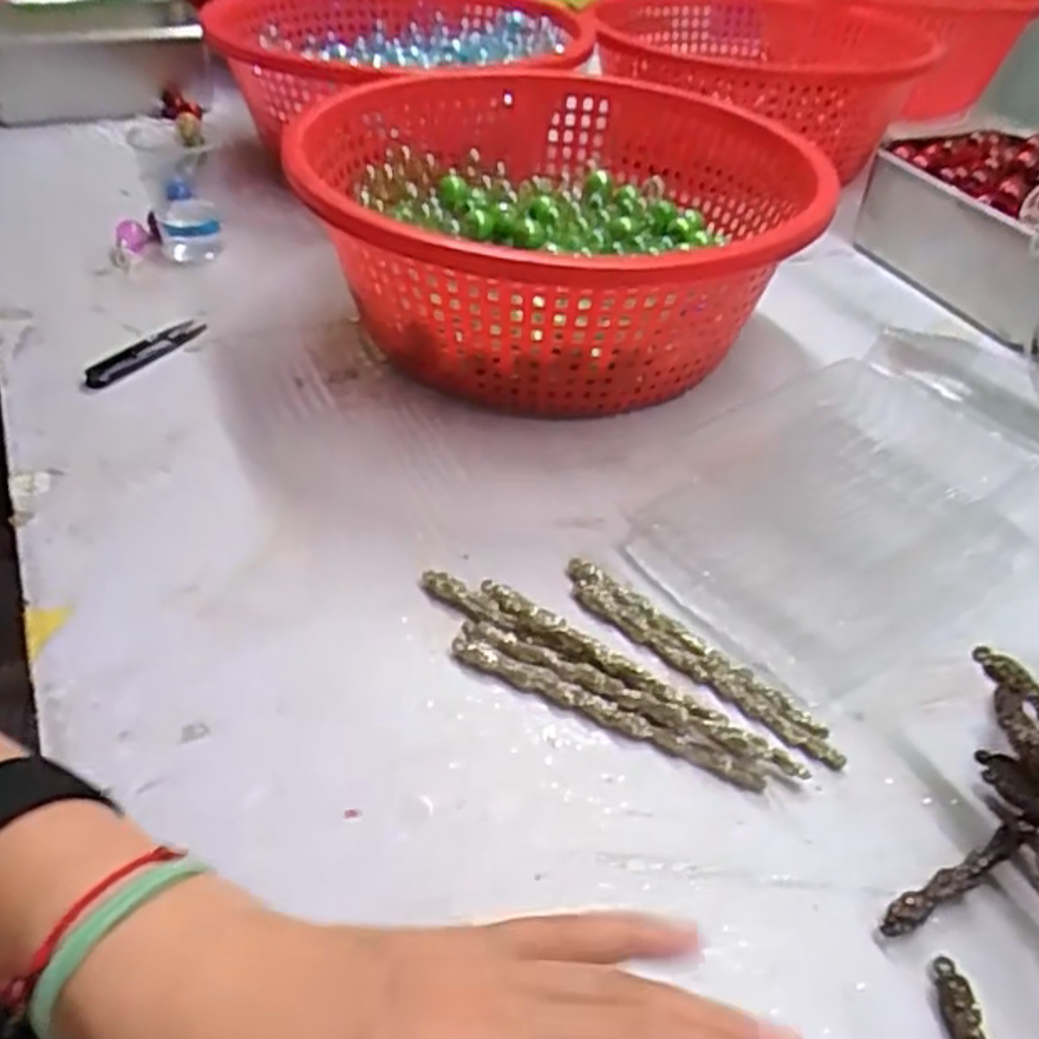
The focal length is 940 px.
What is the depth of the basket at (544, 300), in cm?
68.2
